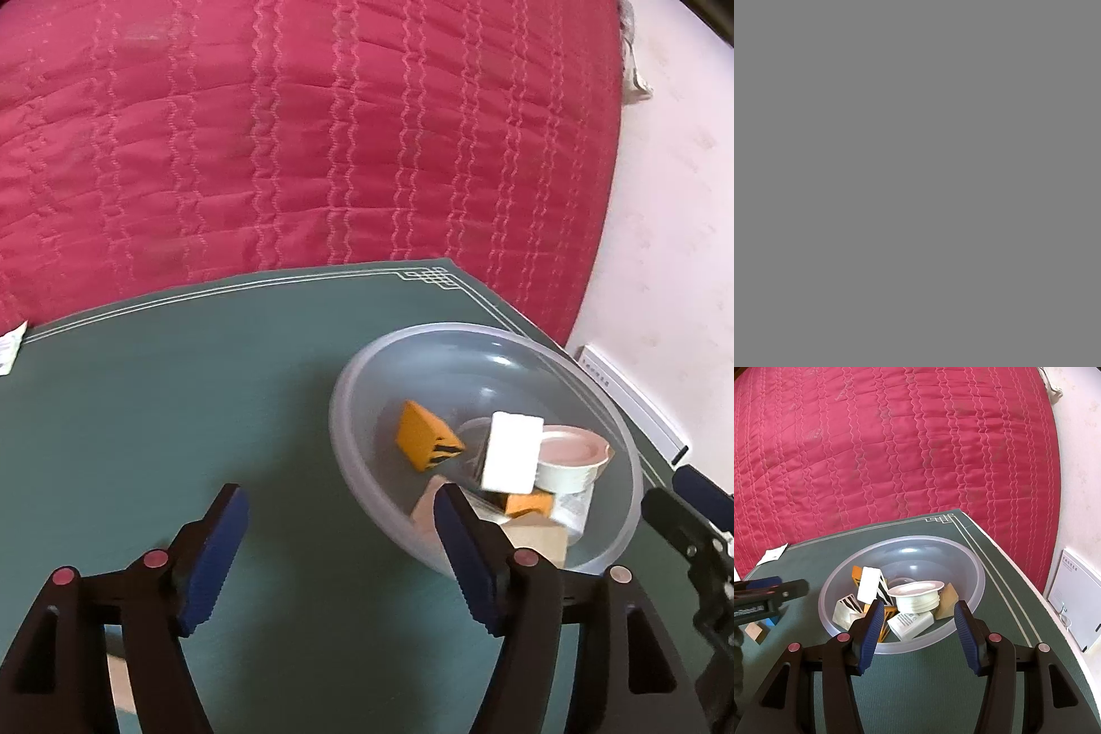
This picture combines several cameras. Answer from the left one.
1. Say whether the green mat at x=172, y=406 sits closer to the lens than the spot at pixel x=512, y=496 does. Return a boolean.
false
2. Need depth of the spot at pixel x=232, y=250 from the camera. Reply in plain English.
40.9 cm, roughly.
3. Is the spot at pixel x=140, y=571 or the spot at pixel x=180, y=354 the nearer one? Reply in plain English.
Going with the spot at pixel x=140, y=571.
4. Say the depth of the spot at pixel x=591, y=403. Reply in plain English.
24.5 cm or so.
